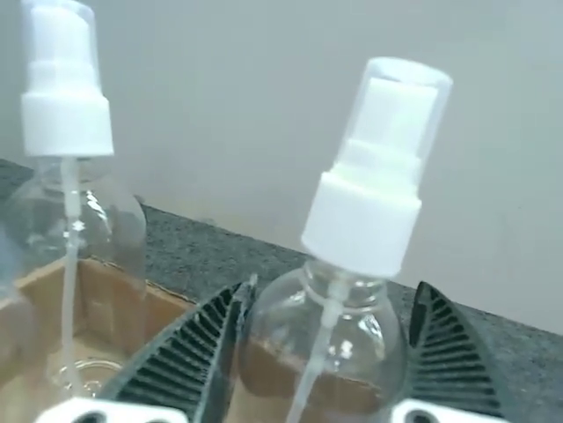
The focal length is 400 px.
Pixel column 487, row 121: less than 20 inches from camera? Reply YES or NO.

YES

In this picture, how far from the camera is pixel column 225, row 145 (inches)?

11.0

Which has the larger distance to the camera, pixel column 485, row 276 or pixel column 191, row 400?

pixel column 485, row 276

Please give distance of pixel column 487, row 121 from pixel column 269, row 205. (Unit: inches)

5.8

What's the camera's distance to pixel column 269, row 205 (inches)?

11.2

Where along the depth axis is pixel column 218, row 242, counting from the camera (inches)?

11.2

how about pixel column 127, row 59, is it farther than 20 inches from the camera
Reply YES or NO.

NO

